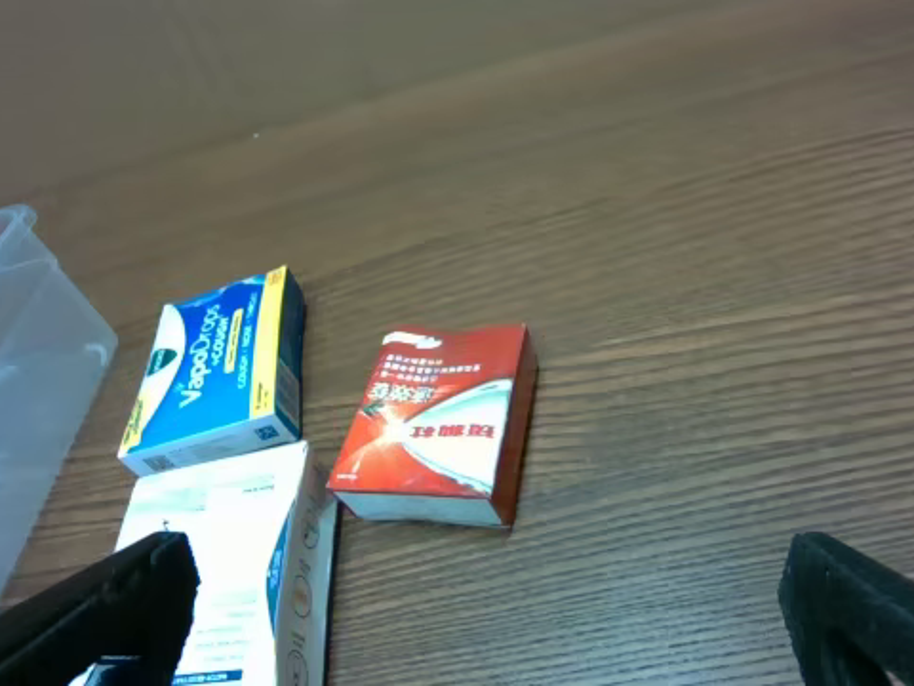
Question: how far till the fingertips are even with the blue box located at 218,366
Measure in centimeters. Format: JSON
Answer: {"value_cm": 20.9}

Question: Determine the left-right offset of the white box located at 229,561 from the fingertips. Measure in centimeters. Format: JSON Use signs: + is right.
Answer: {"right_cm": -9.3}

Question: What distance is the red box located at 440,423 from the robot's fingertips, in centimeters? Format: JSON
Answer: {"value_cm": 16.1}

Question: From the tips of the fingers, how far forward along the approach axis is the white box located at 229,561, in centimeters? Format: JSON
Answer: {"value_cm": 10.0}

